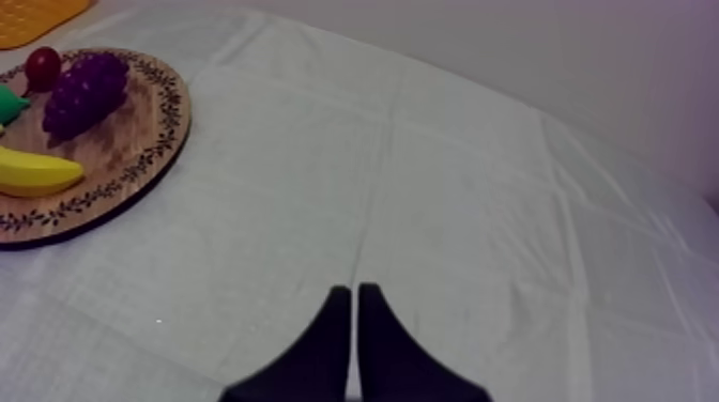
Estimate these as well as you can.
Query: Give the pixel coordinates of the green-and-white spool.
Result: Not in the image.
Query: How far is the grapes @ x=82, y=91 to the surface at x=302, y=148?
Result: ~9.1 inches.
